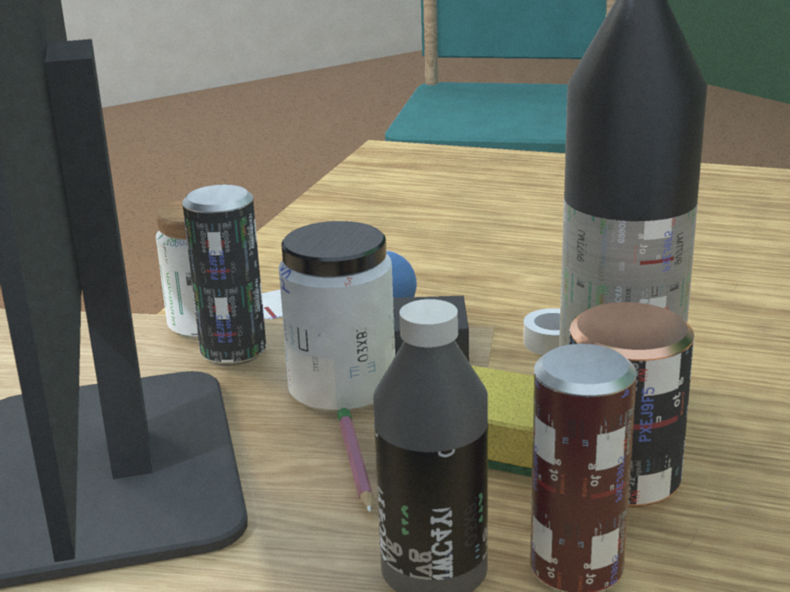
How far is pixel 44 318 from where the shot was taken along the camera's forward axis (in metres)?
0.45

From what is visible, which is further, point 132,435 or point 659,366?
point 132,435

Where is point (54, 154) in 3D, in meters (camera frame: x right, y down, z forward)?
(-0.186, -0.077, 0.614)

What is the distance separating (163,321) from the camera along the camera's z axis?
95.9 centimetres

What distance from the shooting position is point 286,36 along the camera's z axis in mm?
4477

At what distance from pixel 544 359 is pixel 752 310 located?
0.42 m

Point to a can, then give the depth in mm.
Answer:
(581, 466), 585 mm

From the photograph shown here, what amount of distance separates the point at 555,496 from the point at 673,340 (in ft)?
0.42

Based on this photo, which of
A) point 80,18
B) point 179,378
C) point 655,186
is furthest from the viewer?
point 80,18

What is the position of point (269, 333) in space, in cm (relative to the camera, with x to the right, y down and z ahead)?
(-10.4, 3.1, 93.2)

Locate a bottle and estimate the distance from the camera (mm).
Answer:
(432,458), 582 mm

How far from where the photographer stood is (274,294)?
3.299 ft

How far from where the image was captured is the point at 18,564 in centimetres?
64.7

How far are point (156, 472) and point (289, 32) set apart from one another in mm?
3935

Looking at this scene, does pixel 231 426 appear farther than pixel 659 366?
Yes

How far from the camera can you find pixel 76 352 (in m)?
0.59

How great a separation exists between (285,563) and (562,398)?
0.20 meters

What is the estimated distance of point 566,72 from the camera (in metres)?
4.41

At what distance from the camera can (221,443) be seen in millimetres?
759
